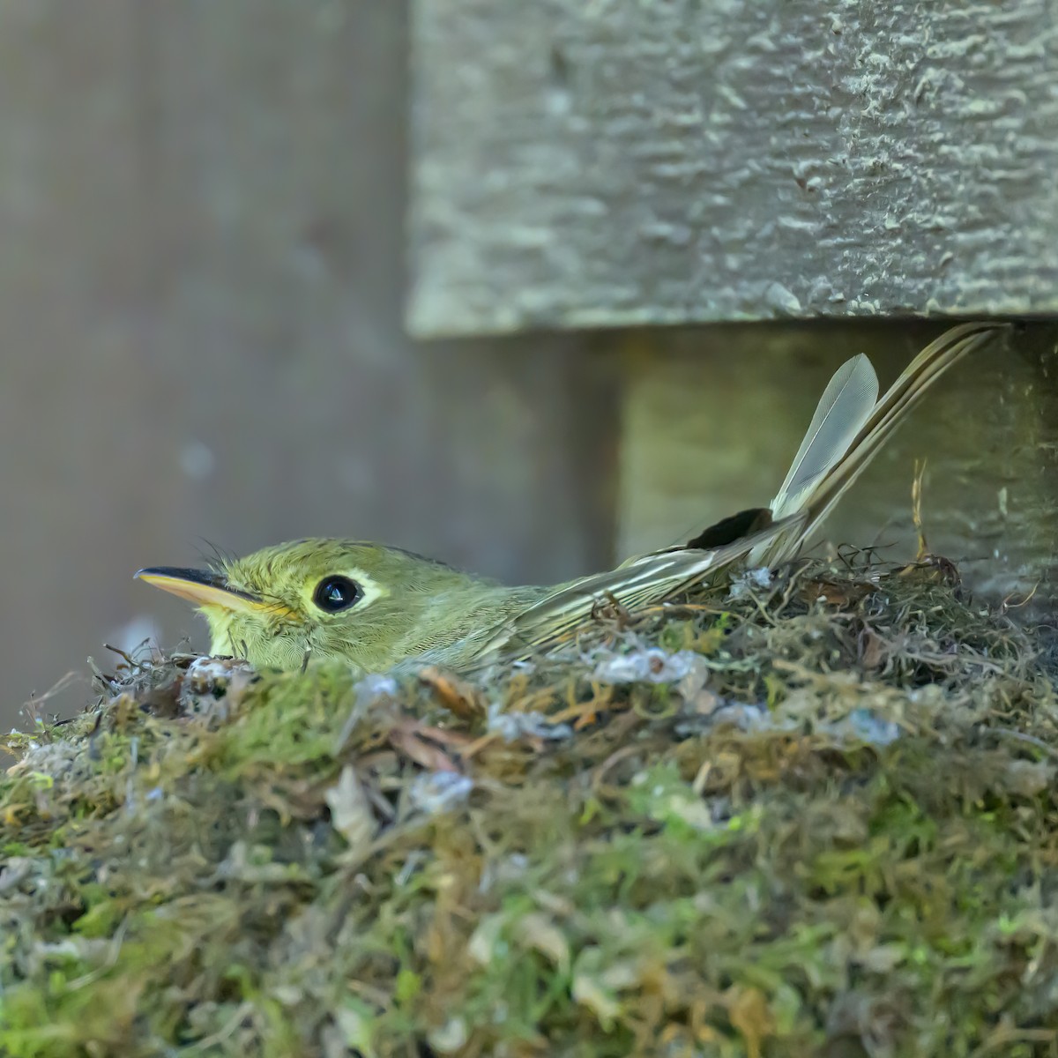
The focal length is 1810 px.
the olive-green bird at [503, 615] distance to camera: 0.22 m
